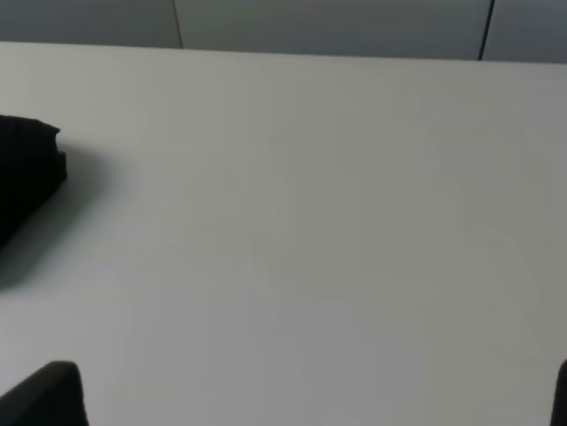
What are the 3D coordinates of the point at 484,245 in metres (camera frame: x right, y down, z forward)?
(0.159, 0.026, 0.472)

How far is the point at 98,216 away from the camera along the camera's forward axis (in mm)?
505

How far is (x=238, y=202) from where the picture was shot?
51.3 cm

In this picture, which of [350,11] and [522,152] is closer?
[522,152]

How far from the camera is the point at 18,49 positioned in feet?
2.254

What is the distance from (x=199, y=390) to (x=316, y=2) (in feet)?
1.607

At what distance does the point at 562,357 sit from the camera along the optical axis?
0.404m

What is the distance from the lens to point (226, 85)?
0.629 metres

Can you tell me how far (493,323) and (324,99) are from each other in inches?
11.34

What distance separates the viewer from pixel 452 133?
1.860 feet

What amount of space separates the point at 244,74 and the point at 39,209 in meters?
0.253

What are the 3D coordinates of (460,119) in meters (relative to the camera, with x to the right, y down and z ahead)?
(0.171, -0.090, 0.581)

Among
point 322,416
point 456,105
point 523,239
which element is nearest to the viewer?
point 322,416

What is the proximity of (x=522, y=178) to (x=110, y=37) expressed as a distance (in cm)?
52.0

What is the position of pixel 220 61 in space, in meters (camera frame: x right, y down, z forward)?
(-0.068, -0.165, 0.661)

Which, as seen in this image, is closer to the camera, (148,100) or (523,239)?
(523,239)

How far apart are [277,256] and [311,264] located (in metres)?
0.028

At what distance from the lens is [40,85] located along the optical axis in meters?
0.637

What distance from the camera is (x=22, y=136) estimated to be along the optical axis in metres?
0.490

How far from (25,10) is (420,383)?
64.2 centimetres

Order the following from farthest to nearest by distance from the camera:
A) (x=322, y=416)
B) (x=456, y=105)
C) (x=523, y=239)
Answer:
(x=456, y=105) > (x=523, y=239) > (x=322, y=416)

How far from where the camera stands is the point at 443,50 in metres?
0.741
